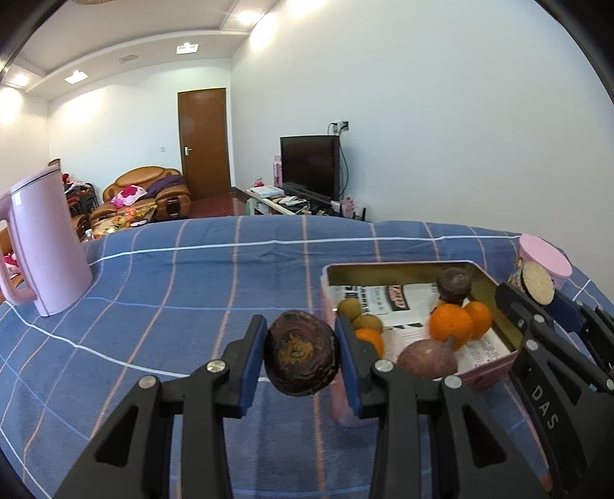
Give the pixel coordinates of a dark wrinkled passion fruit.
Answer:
(301, 359)

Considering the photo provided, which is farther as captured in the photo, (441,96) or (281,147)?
(281,147)

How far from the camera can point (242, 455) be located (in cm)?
11.3

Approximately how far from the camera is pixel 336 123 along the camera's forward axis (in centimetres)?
144.1

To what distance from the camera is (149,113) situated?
277.0 cm

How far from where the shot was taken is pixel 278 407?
0.492ft

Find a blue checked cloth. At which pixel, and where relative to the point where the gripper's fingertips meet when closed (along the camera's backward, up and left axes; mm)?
(191, 276), offset (-150, 16, 140)

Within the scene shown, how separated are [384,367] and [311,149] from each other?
5.667 feet

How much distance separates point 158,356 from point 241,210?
10.630ft

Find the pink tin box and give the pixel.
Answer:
(495, 366)

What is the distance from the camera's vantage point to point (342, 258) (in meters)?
0.286

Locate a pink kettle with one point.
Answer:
(42, 245)

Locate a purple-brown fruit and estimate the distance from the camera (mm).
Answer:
(426, 359), 128 mm

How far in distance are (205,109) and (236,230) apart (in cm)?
428.5

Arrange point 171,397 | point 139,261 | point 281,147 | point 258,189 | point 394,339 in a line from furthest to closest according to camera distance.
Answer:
point 258,189 → point 281,147 → point 139,261 → point 394,339 → point 171,397

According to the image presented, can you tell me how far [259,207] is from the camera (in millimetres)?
2197

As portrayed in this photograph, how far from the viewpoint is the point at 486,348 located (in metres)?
0.174

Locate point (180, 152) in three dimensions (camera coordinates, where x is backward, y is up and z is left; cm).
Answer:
(-337.2, 191.0, 206.8)

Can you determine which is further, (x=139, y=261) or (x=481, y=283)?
(x=139, y=261)

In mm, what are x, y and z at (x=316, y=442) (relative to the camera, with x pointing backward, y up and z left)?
(-125, -122, -11)

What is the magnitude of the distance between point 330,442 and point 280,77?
107.02 inches

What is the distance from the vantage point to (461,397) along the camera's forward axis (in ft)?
0.170
